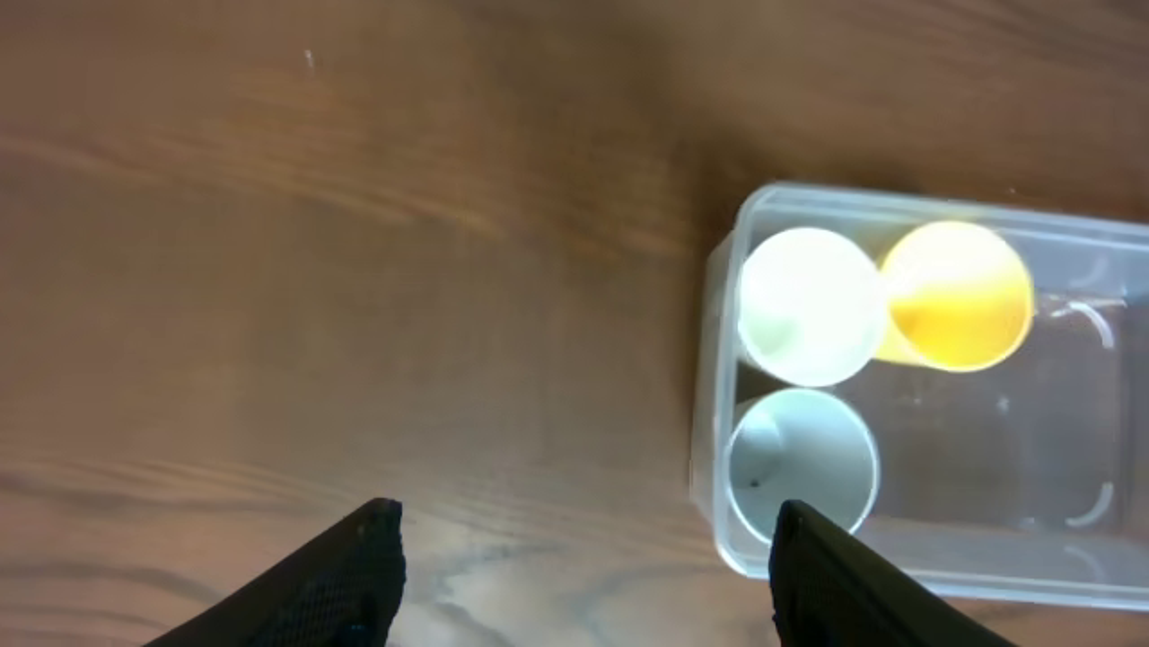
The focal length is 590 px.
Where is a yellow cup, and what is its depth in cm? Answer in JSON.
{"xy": [959, 281], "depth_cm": 31.1}
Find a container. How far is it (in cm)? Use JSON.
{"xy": [1008, 520], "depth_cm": 37.1}
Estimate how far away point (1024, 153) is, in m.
0.40
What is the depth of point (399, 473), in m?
0.35
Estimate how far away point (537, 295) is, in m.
0.36
